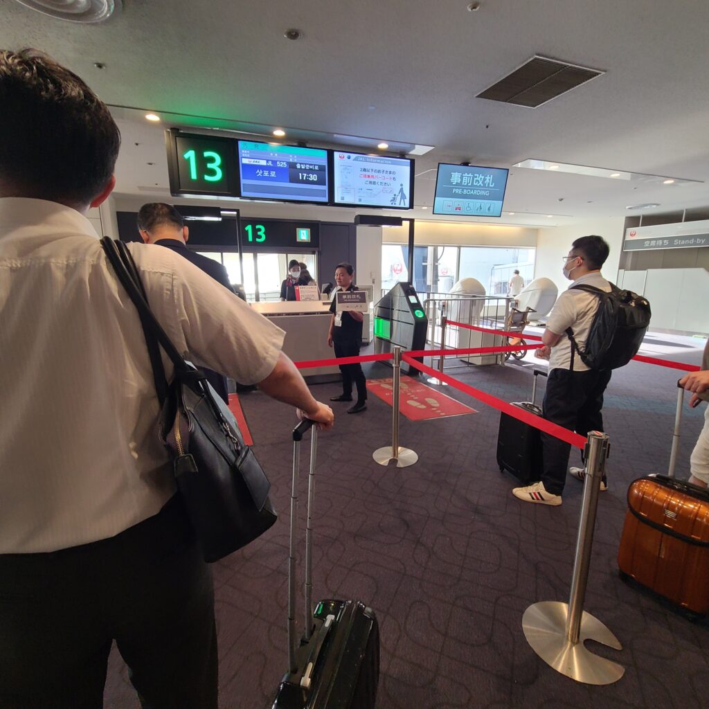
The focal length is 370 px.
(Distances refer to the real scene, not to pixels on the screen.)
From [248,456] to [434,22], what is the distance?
3.00 m

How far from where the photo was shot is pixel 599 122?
4164 millimetres

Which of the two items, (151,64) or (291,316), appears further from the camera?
(291,316)

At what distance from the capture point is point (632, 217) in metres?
11.7

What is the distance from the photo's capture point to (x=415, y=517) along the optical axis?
250 centimetres

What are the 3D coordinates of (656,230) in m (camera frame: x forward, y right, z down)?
(10.64, 8.58, -3.53)

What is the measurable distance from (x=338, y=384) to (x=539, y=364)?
3697mm

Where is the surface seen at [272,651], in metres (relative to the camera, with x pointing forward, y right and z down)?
(1.63, -0.36, 1.30)

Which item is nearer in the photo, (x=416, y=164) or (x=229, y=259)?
(x=416, y=164)

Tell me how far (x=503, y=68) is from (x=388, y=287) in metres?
10.3

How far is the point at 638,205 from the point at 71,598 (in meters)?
12.5

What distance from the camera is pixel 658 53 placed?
2824 millimetres

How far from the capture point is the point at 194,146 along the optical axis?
3.96 metres

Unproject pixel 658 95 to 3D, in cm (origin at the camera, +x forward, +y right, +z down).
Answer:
(351, 285, -243)

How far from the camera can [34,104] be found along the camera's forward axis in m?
0.60

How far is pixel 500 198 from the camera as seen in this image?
5387 mm

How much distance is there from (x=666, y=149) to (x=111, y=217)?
9739mm

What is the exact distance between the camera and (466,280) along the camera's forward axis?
708cm

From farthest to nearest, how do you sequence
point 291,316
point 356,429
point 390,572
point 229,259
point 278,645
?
point 229,259, point 291,316, point 356,429, point 390,572, point 278,645

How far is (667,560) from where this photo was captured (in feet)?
5.78

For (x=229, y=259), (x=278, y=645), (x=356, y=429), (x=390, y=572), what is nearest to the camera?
(x=278, y=645)

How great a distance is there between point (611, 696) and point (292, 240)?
31.6 feet
